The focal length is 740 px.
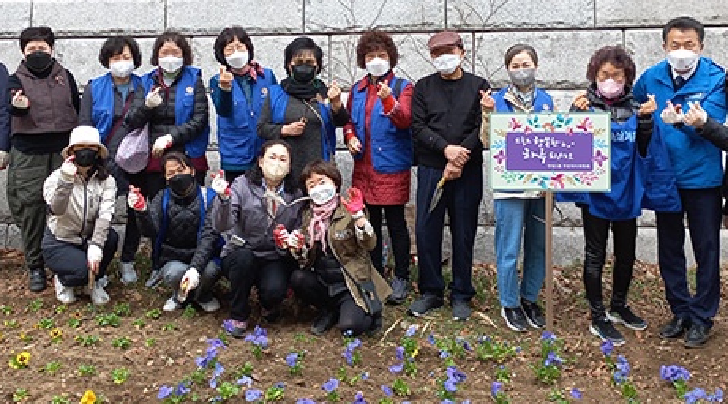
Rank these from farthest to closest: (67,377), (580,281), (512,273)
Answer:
(580,281) → (512,273) → (67,377)

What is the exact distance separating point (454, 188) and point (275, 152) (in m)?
1.35

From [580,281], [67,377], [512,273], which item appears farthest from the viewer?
[580,281]

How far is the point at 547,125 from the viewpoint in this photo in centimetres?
498

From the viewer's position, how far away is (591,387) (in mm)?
4448

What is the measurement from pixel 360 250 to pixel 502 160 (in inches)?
45.4

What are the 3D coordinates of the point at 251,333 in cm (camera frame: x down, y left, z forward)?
(91, 77, 506)

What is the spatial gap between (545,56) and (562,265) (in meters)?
2.00

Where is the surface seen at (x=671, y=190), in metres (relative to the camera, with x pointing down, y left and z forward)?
(-0.08, -2.09, 5.13)

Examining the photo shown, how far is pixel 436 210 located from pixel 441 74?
40.1 inches

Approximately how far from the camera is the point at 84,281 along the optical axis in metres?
5.72

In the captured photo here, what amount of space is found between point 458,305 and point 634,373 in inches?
53.4

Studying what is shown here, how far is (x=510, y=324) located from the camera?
536 cm

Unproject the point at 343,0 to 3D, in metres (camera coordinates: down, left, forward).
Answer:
(-1.99, 0.21, 7.32)

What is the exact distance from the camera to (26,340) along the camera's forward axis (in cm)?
503

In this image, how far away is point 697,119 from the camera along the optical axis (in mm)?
4659

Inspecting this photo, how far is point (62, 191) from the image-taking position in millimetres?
5557

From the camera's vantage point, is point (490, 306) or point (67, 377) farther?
point (490, 306)

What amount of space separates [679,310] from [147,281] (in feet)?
13.6

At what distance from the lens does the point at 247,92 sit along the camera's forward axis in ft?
19.3

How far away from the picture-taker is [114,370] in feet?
14.9

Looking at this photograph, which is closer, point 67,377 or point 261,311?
point 67,377

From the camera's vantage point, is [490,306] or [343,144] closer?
[490,306]
